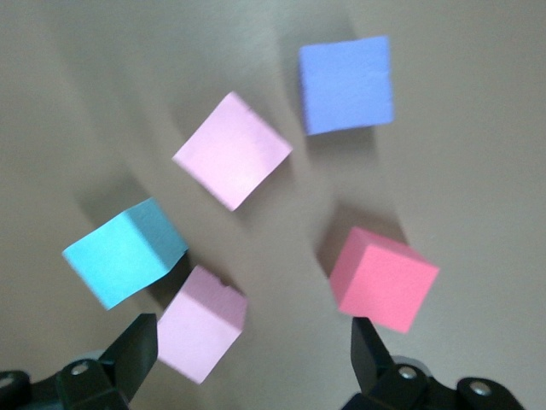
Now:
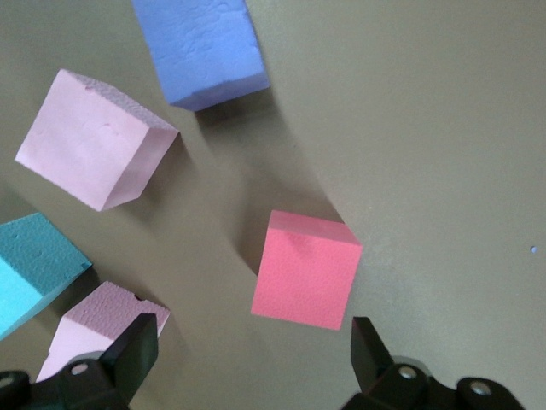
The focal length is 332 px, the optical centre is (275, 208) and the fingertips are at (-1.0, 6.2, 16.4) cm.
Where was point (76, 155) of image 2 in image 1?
[226, 161]
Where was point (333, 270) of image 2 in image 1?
[411, 284]
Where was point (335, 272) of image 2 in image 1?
[412, 287]
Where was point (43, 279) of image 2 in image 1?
[166, 257]
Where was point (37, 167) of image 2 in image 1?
[192, 165]
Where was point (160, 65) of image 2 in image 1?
[312, 103]
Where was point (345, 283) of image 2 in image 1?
[418, 296]
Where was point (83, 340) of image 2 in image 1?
[193, 313]
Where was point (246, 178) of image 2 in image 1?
[336, 196]
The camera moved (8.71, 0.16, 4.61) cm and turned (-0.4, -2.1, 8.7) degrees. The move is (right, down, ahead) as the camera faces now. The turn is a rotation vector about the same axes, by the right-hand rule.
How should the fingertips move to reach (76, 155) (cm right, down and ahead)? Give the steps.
In image 1: (226, 161)
Lens distortion: small
With the camera's turn undone = (226, 161) rotated by (0.4, 2.1, -8.7) degrees = (232, 166)
Disparity in x = 232 - 76 = 156 px
Pixels from centre = 232 - 275 = -43 px
Depth = (focal length * move right - pixels from centre * move ahead) / disparity = (332 * 8.71 - (-43) * 4.61) / 156 = (2891.72 - (-198.23)) / 156 = 3089.95 / 156 = 19.8 cm
Right of the camera = (x - centre x) * depth / focal length = (76 - 275) * 19.8 / 332 = -11.9 cm
Down from the camera = (y - centre y) * depth / focal length = (155 - 208) * 19.8 / 332 = -3.2 cm
From the fingertips = (right, down, depth) - fingertips = (-11.9, -3.2, 19.8) - (-1.0, 6.2, 16.4) = (-10.9, -9.4, 3.4) cm
Would the fingertips close on that exact spot? no
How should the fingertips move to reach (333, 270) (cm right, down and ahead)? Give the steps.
In image 1: (411, 284)
Lens distortion: small
With the camera's turn undone = (411, 284) rotated by (0.4, 2.1, -8.7) degrees = (435, 260)
Disparity in x = 435 - 333 = 102 px
Pixels from centre = 435 - 275 = 160 px
Depth = (focal length * move right - pixels from centre * move ahead) / disparity = (332 * 8.71 - 160 * 4.61) / 102 = (2891.72 - 737.6) / 102 = 2154.12 / 102 = 21.1 cm
Right of the camera = (x - centre x) * depth / focal length = (333 - 275) * 21.1 / 332 = 3.7 cm
Down from the camera = (y - centre y) * depth / focal length = (270 - 208) * 21.1 / 332 = 3.9 cm
From the fingertips = (right, down, depth) - fingertips = (3.7, 3.9, 21.1) - (-1.0, 6.2, 16.4) = (4.7, -2.3, 4.7) cm
Would the fingertips close on that exact spot? no
